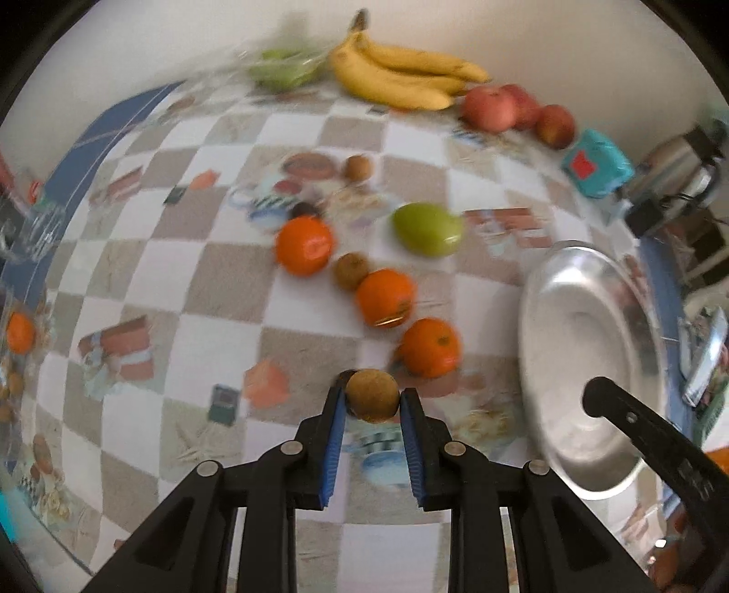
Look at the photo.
- Give me the depth of the spot at (569, 166).
- About 290 mm
- Give me the depth of the spot at (133, 364).
- About 154 mm
- Give me the depth of the spot at (550, 426).
- About 180 mm
